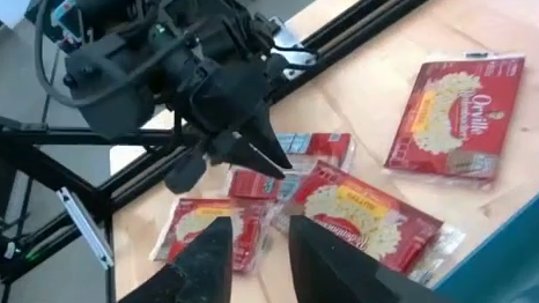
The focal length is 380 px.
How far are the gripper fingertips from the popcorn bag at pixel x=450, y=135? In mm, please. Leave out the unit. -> 378
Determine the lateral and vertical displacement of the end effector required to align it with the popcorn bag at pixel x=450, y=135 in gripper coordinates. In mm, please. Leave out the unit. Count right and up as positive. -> [235, -54]
